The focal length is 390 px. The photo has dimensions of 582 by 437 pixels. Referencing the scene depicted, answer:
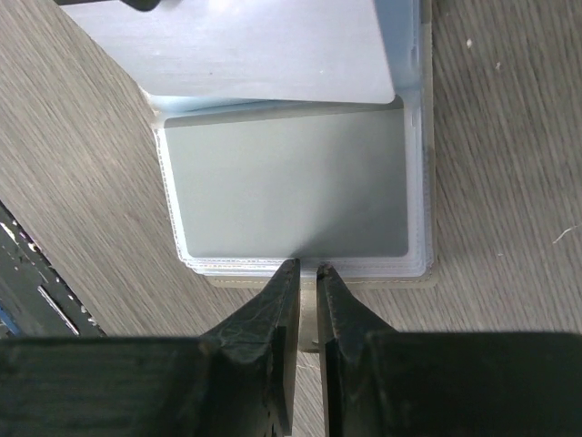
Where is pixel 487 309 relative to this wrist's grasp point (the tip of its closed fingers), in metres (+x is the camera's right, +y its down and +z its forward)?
(0.077, 0.018, 0.011)

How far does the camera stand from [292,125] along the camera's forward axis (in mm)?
130

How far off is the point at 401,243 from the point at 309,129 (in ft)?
0.165

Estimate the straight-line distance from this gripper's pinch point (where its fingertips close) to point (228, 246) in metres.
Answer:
0.032

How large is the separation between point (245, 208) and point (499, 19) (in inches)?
4.02

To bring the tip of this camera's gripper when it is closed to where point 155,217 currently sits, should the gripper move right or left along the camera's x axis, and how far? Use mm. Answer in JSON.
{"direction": "left", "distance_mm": 68}

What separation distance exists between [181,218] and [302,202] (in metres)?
0.049

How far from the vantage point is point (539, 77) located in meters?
0.119

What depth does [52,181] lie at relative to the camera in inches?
7.60

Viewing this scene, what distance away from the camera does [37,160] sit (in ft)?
0.622

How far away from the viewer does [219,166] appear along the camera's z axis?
0.466 feet

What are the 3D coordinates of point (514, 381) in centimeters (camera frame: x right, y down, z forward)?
(1.8, 1.3, 3.1)

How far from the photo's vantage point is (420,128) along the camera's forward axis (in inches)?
4.78

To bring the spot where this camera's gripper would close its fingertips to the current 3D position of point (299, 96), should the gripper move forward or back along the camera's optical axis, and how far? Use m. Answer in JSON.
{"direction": "back", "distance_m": 0.032}

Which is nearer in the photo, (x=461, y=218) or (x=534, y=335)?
(x=534, y=335)

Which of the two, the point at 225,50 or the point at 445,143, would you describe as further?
the point at 445,143

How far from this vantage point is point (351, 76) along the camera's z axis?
10.6 centimetres

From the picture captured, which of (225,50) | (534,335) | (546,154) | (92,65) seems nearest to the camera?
(534,335)

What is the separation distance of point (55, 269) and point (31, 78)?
10.2 cm

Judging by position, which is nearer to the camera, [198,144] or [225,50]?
[225,50]

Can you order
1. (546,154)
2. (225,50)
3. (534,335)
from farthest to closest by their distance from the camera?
(546,154), (225,50), (534,335)

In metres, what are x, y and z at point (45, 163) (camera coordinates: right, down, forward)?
(-0.114, -0.026, 0.189)

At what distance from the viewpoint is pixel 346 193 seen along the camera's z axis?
5.26 inches

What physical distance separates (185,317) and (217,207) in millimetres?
89

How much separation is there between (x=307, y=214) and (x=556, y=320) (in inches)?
4.41

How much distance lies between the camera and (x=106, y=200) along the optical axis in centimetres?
18.9

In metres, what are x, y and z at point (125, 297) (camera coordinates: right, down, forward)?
(-0.088, 0.042, 0.216)
